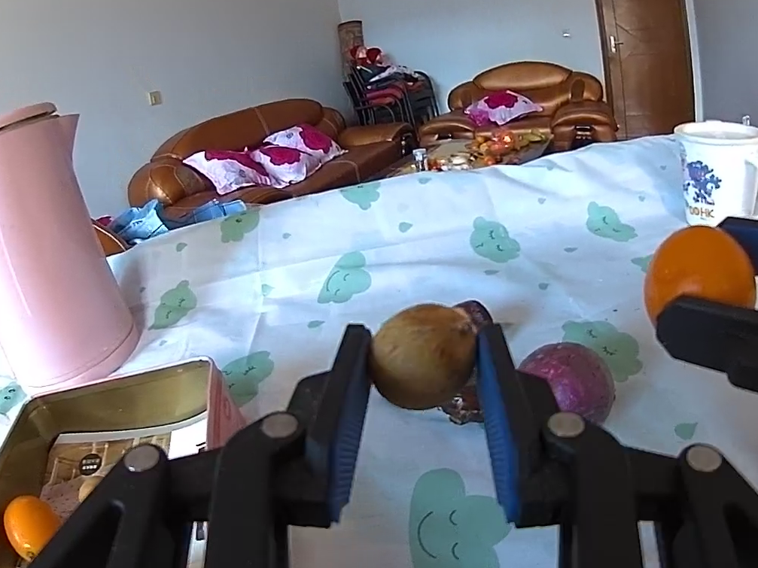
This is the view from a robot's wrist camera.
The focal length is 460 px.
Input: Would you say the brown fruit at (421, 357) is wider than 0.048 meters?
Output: No
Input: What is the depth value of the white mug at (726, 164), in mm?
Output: About 354 millimeters
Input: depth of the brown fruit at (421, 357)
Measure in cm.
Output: About 10.3 centimeters
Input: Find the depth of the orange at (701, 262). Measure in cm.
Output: About 10.6 centimeters
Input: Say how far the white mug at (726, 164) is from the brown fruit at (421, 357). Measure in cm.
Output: About 38.4 centimeters
